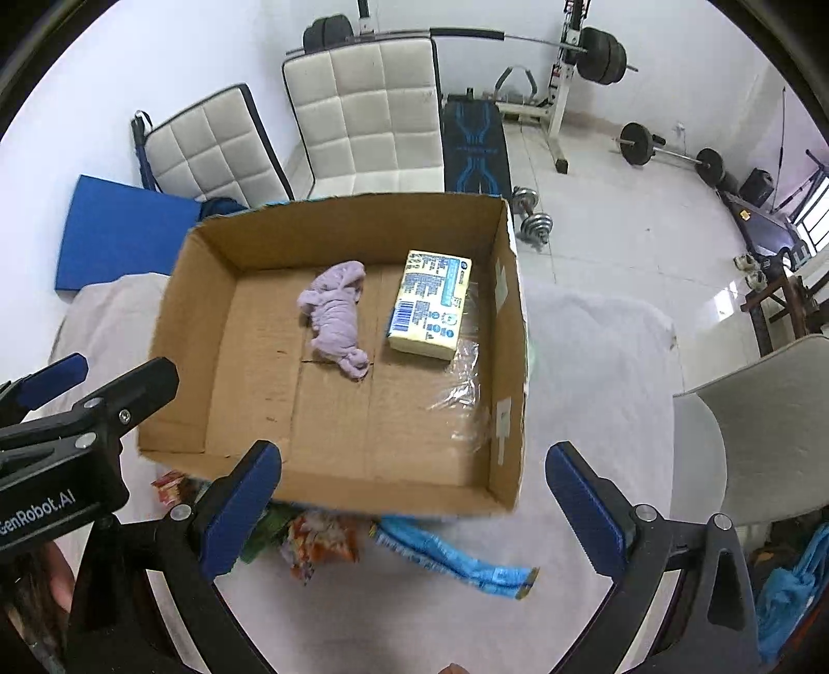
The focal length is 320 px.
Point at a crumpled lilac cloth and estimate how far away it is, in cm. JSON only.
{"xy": [337, 316], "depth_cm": 30.2}
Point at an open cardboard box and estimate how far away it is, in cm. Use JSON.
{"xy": [513, 363], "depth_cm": 23.3}
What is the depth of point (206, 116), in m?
0.536
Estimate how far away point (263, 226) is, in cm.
29.4
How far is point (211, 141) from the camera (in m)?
0.606
